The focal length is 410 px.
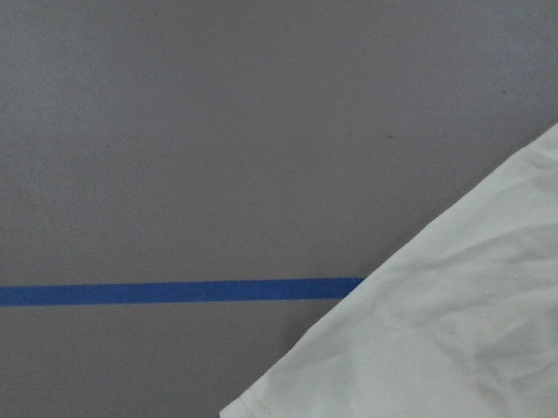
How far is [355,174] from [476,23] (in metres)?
0.118

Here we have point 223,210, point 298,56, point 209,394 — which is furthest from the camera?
point 298,56

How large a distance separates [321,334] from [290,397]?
3.0cm

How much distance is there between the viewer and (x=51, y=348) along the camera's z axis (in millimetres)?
198

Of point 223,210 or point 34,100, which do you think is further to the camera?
point 34,100

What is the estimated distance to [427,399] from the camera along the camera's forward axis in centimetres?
17.7

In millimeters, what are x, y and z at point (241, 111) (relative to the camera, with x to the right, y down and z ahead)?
(-21, -55, 231)

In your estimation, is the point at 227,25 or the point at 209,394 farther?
the point at 227,25

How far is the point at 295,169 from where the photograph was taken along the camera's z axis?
21.7cm

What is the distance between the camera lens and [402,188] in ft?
0.688

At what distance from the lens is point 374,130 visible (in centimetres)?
22.1

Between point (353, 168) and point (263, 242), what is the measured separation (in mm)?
61

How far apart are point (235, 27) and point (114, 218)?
13.3 centimetres

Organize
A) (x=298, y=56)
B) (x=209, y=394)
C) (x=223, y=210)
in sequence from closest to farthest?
(x=209, y=394)
(x=223, y=210)
(x=298, y=56)

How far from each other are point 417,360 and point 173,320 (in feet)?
0.372

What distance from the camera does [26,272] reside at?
8.32 inches

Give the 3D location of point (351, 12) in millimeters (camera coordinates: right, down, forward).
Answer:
(43, -117, 246)

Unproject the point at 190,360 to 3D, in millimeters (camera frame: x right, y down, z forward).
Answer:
(-41, 70, 192)

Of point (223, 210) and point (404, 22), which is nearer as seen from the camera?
point (223, 210)

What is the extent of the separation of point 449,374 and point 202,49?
0.216 metres

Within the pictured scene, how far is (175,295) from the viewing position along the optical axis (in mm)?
202

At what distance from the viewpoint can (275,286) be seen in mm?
199

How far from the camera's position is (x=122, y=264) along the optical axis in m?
0.209
